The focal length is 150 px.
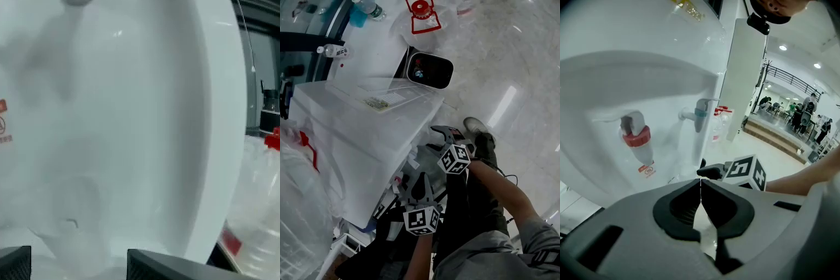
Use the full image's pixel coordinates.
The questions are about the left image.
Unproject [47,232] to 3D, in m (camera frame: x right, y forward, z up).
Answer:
(-0.107, 0.139, -0.113)

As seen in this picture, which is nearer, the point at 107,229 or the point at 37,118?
the point at 37,118

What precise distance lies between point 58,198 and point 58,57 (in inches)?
5.35

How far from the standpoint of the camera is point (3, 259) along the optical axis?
3.5 centimetres

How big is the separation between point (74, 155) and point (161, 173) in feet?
0.26

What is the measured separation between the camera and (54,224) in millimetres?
138

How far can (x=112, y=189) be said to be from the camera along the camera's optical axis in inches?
5.37

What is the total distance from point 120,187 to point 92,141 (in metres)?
0.05

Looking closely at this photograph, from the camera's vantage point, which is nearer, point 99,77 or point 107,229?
point 99,77

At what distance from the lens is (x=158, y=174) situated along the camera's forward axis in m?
0.14

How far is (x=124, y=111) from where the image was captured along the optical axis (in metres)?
0.12

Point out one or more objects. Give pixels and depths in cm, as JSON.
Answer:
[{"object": "pale cup", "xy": [78, 222], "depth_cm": 13.8}]

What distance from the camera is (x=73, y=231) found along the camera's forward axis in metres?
0.14

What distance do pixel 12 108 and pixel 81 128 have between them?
0.241ft

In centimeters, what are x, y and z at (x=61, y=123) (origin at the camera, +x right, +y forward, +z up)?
(-6.6, 12.2, 1.7)

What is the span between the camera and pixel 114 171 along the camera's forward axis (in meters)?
0.13

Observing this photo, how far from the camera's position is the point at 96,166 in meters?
0.13
